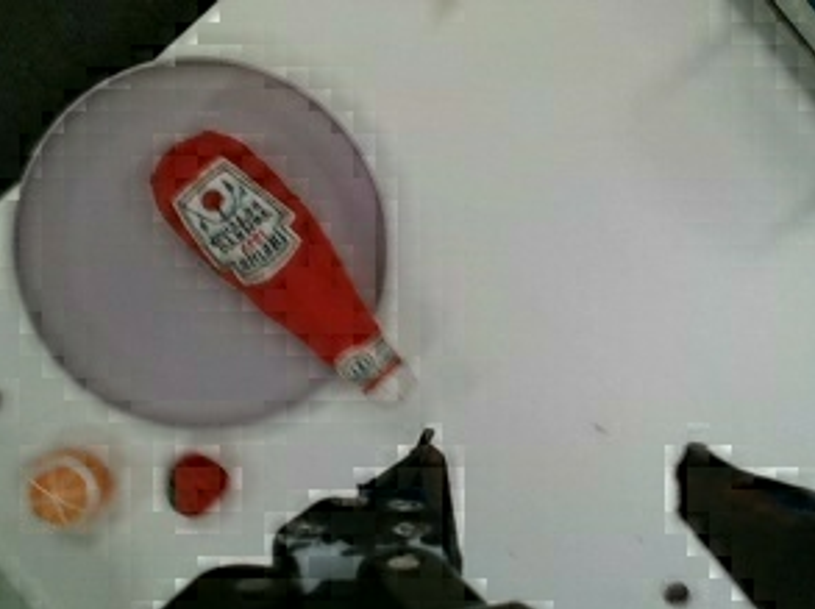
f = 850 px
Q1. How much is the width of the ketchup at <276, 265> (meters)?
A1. The ketchup at <276, 265>: about 0.061 m.

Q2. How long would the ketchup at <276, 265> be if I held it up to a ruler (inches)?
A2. Roughly 8.3 in.

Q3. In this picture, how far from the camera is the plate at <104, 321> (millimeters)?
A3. Its depth is about 564 mm.

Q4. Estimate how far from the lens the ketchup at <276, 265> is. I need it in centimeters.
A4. I'd say 52.9 cm.

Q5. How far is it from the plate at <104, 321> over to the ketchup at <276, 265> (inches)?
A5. Roughly 5.0 in.

